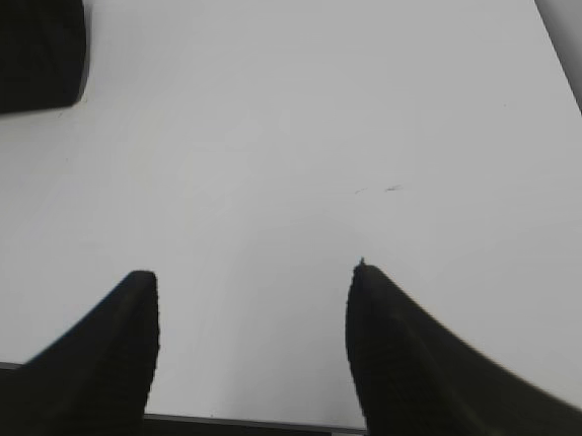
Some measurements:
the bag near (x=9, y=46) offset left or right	left 18.0 cm
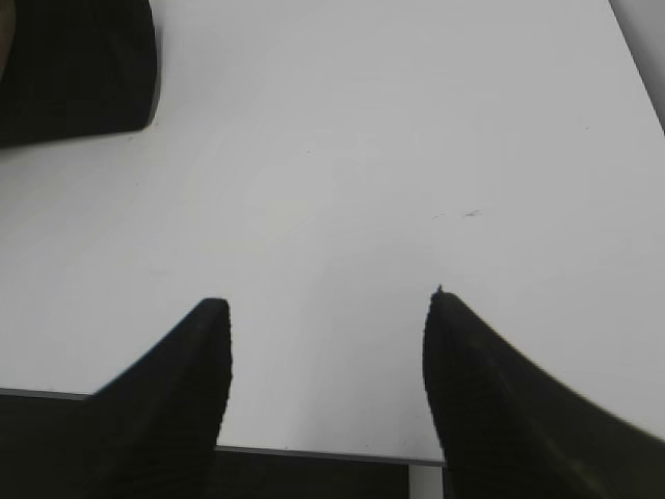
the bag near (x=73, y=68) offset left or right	left 18.3 cm
